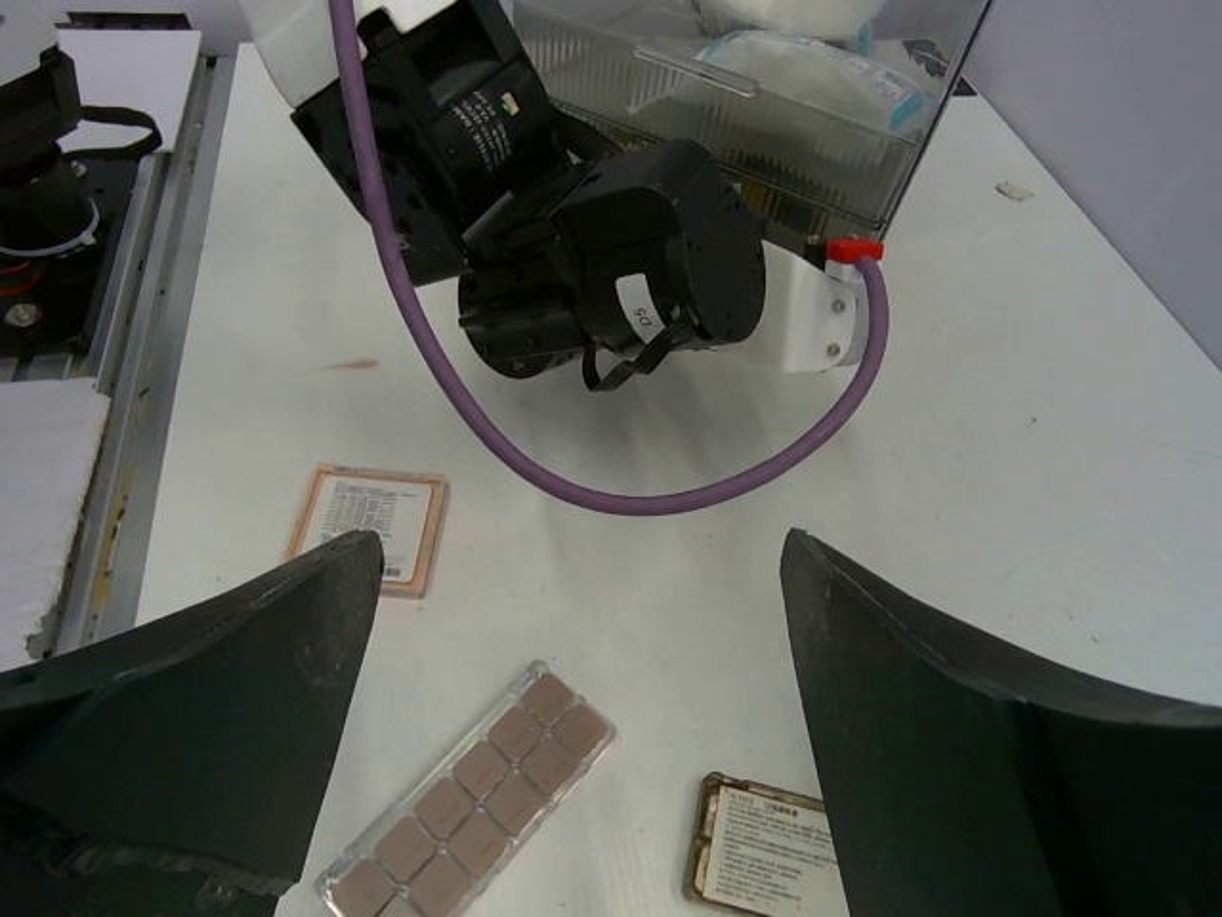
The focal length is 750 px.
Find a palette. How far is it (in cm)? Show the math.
Pixel: (430, 854)
Endpoints: (428, 773), (512, 859)
Apparent size = √((512 - 428)² + (859 - 773)²) = 120 px
Physical size ≈ 5.1 cm
Distance = focal length · physical size / apparent size = 750 · 5.1 / 120 = 31.9 cm
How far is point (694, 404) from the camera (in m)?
0.47
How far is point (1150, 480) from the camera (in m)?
0.46
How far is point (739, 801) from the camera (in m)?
0.33
